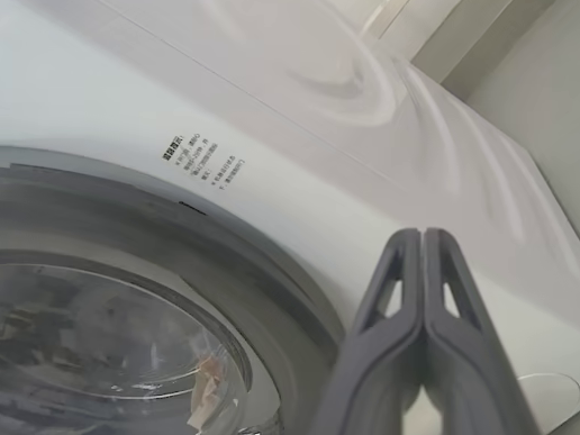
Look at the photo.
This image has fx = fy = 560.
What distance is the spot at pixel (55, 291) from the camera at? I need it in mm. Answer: 482 mm
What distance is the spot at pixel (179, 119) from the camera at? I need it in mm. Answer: 376 mm
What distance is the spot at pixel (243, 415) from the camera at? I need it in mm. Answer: 544 mm
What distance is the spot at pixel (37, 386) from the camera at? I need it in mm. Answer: 566 mm
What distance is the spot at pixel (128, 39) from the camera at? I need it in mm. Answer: 374 mm
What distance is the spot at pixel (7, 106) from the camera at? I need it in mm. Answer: 381 mm
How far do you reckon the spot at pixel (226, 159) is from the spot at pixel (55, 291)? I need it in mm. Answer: 194 mm
